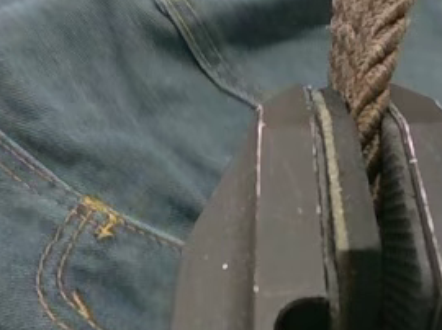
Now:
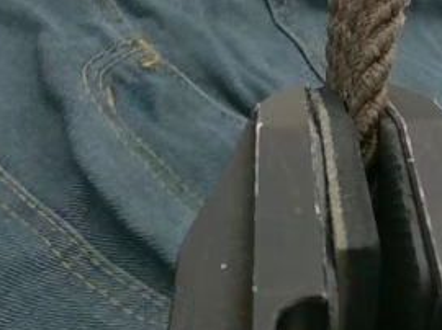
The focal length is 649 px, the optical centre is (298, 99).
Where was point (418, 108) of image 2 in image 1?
on the gripper
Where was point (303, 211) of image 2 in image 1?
on the gripper
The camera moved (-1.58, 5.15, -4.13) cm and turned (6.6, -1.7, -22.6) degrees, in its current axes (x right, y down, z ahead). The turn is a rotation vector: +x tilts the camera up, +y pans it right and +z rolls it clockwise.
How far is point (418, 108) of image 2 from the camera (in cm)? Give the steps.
In image 1: it moves with the camera, so can't triangulate
Depth by eye ≈ 7.7 cm
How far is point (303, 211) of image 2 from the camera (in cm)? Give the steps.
In image 1: it moves with the camera, so can't triangulate
Depth by eye ≈ 6.3 cm
